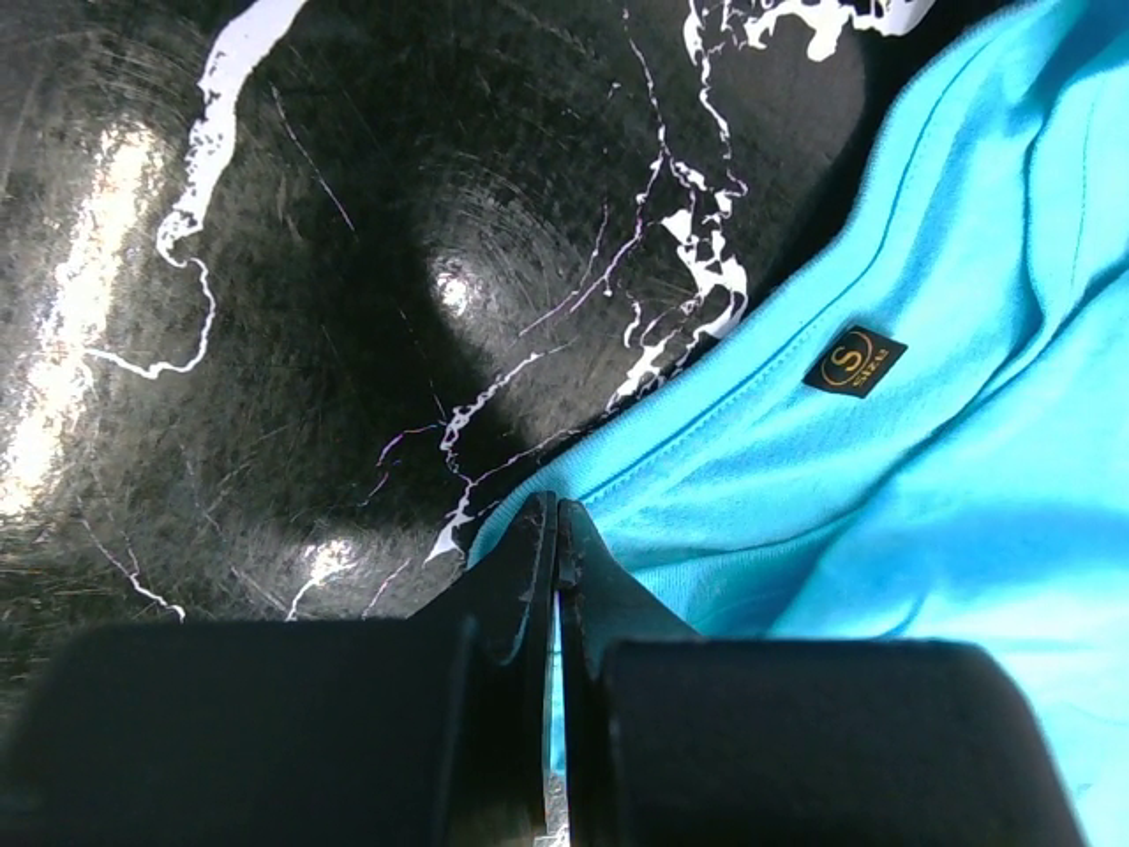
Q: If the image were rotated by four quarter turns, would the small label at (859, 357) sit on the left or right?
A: Right
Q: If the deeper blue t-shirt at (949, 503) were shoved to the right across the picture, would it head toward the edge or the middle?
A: The edge
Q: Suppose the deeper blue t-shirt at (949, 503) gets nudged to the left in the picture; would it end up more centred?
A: Yes
